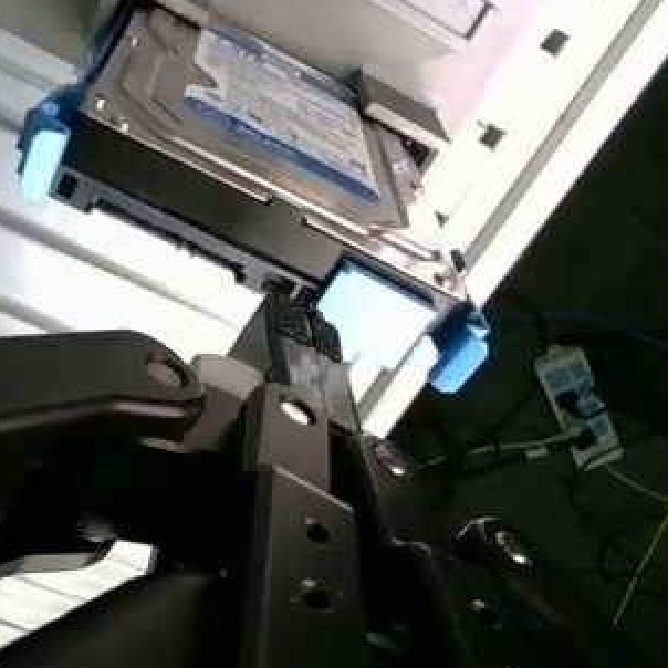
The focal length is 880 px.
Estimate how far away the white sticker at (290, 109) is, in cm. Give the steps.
True size ≈ 5.8 cm
Edge pixels: (196, 60), (368, 151)
Apparent size = sqrt((368 - 196)^2 + (151 - 60)^2) = 195 px
Distance from the camera = focal length * true size / apparent size = 880 * 5.8 / 195 = 26.2 cm
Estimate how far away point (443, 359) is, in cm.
21.3
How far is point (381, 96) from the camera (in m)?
0.305
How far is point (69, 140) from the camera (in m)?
0.191
